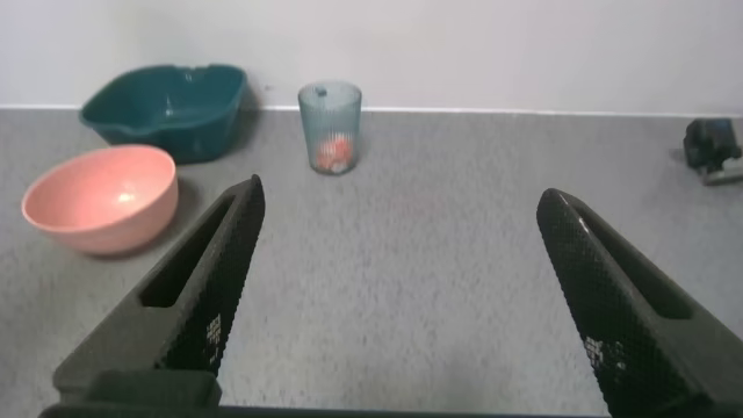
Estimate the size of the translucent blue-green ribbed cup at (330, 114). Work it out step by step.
Physical size ≈ 13.1 cm
Edges: (330, 81), (330, 173)
Apparent size = 173 - 81 = 92 px
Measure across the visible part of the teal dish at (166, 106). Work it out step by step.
Physical size ≈ 20.8 cm
Edges: (80, 114), (237, 114)
Apparent size = 237 - 80 = 157 px
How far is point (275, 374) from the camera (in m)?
0.327
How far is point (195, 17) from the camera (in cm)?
59.9
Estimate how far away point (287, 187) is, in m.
0.523
